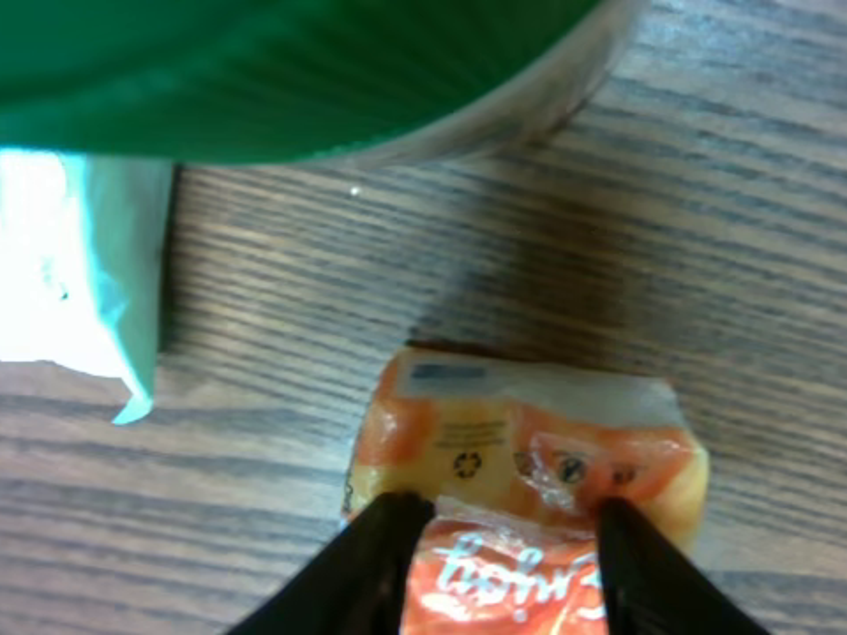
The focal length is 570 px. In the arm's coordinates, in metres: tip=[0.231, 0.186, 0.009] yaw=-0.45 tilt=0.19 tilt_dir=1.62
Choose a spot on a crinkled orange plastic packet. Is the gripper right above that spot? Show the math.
Crinkled orange plastic packet: pixel (516, 440)
Going straight down, the gripper lands at: (503, 525)
Offset right in the picture ~ 0.002 m
Offset up in the picture ~ 0.018 m
Picture right, in the arm's axes = (cos(yaw), sin(yaw)) = (cos(-0.45), sin(-0.45)) = (0.900, -0.435)
Picture up, in the arm's axes = (-sin(yaw), cos(yaw)) = (0.435, 0.900)
Move = offset right * picture right + offset up * picture up = 0.002 * (0.900, -0.435) + 0.018 * (0.435, 0.900) = (0.010, 0.015) m
Target = tip + move = (0.231, 0.186) + (0.010, 0.015) = (0.241, 0.201) m
Length of the move = sqrt(0.010**2 + 0.015**2) = 0.018 m
Lined up (within 0.02 m)? 0.018 < 0.02, so yes
